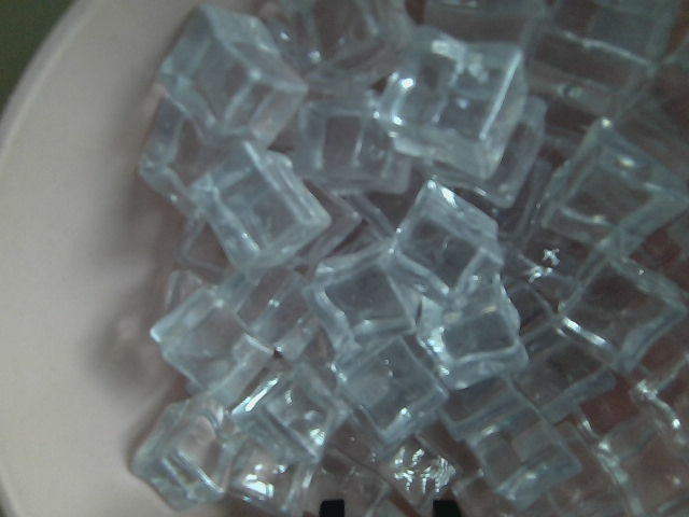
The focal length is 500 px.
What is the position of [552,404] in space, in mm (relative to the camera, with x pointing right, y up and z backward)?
(61, -44, -147)

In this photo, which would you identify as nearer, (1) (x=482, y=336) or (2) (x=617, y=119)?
(2) (x=617, y=119)

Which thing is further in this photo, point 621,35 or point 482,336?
point 482,336

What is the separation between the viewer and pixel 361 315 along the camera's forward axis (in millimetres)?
132

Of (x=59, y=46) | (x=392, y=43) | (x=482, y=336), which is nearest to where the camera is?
(x=59, y=46)

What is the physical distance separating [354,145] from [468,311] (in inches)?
2.03

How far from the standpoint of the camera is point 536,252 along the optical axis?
0.434 ft

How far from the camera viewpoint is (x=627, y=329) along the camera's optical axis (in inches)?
5.32

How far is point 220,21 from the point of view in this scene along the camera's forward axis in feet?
0.337

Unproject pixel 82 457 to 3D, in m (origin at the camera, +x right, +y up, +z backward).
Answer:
(-0.066, -0.050, -0.125)

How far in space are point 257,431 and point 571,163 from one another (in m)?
0.112

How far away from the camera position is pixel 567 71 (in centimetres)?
10.9

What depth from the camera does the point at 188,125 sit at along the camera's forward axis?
0.115 meters

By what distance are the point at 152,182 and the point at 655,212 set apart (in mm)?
124

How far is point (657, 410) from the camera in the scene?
0.455 feet

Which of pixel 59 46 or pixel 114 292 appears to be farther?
pixel 114 292

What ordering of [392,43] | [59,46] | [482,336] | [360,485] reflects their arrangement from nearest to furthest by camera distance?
[59,46] → [392,43] → [482,336] → [360,485]

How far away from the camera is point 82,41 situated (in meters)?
0.089

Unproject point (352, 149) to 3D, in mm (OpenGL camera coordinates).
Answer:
(2, 25, -118)

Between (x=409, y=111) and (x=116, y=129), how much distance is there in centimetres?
6.7

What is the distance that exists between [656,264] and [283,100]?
102 millimetres

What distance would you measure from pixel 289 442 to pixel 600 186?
108mm

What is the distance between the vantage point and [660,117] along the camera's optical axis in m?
0.107
